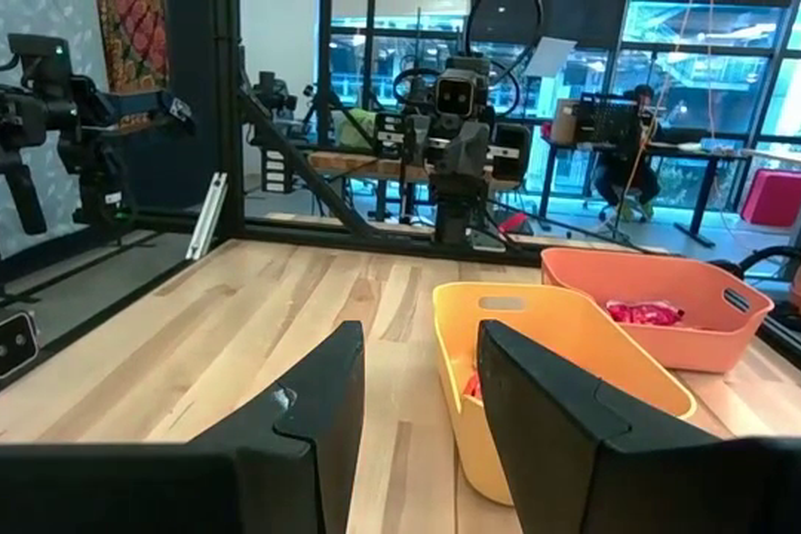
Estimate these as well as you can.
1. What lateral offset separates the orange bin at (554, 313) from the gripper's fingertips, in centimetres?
14.6 to the right
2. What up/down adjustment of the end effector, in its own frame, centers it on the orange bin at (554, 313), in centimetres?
14.8 down
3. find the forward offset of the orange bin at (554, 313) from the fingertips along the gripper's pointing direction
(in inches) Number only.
12.4
